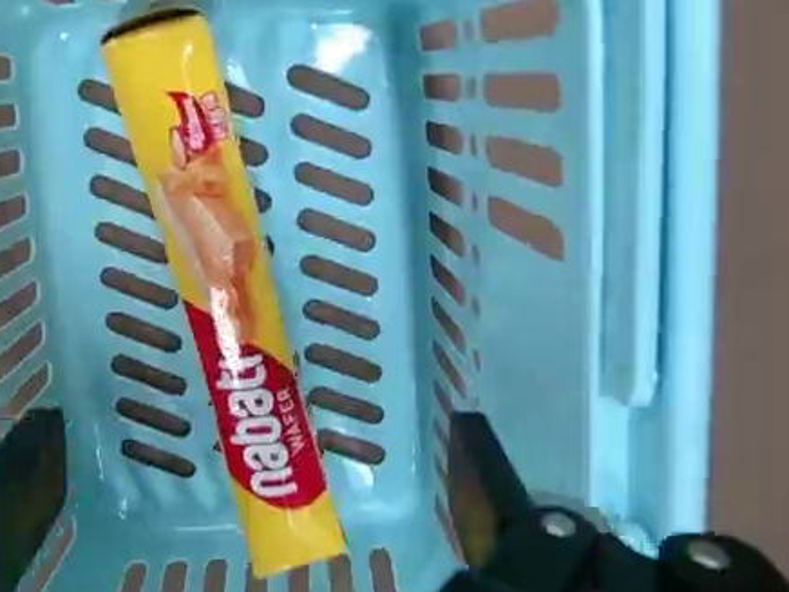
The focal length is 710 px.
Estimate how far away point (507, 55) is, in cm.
19.7
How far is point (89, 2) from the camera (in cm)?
28.6
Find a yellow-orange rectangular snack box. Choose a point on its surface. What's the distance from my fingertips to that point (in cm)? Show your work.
Where the fingertips would meet: pixel (261, 426), depth: about 15.6 cm
Yellow-orange rectangular snack box: pixel (160, 57), depth: about 21.8 cm
Ahead = object depth - fingertip depth = 21.8 - 15.6 = 6.2 cm
Right of the fingertips: about -3.5 cm
Down from the fingertips: about -9.4 cm
Straight-line distance = sqrt(ahead^2 + right^2 + down^2) = sqrt(6.2^2 + (-3.5)^2 + (-9.4)^2) = 11.8 cm
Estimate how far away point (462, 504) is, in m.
0.127
